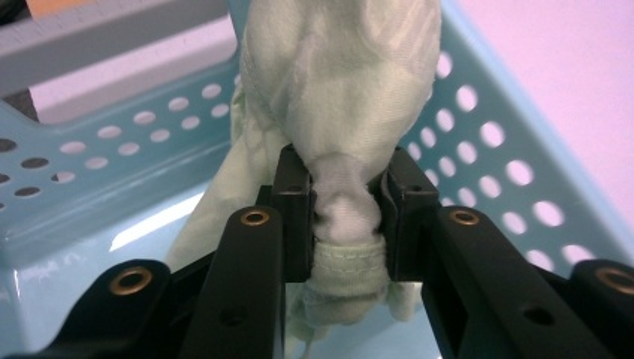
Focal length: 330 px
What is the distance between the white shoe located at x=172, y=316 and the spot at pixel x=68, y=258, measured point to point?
Not visible

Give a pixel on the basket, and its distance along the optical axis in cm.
x=90, y=186, 15.4 centimeters

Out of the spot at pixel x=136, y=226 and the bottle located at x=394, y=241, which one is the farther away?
Not in this picture

